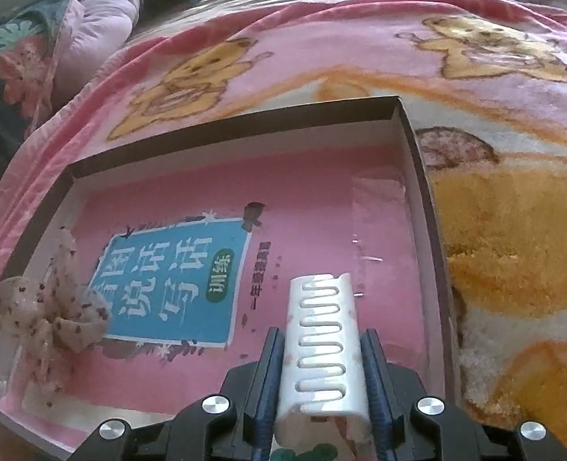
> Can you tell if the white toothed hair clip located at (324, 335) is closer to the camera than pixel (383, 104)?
yes
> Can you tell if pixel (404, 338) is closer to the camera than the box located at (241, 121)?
yes
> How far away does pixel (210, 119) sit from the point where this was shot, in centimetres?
32.3 cm
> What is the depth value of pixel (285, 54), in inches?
15.2 in
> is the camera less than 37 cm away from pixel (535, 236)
yes
